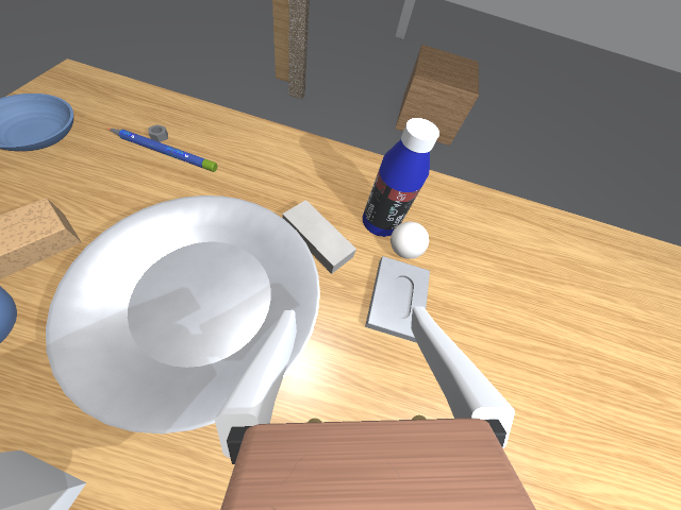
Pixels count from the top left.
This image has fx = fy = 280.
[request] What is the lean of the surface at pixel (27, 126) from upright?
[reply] 89 deg
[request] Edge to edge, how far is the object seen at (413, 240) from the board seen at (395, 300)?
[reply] 0.2 inches
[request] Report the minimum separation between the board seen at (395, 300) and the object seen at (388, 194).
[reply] 1.4 inches
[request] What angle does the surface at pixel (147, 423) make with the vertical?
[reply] 65 deg
